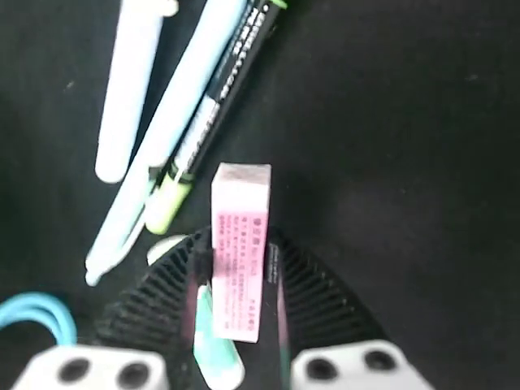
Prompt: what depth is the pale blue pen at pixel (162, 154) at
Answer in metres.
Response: 0.139

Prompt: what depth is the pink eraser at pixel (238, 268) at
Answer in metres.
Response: 0.128

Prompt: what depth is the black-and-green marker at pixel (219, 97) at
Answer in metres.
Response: 0.129

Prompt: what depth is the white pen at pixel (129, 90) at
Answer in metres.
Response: 0.128

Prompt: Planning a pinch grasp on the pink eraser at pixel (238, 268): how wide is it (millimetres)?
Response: 17

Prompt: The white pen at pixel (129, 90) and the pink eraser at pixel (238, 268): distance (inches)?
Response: 2.9

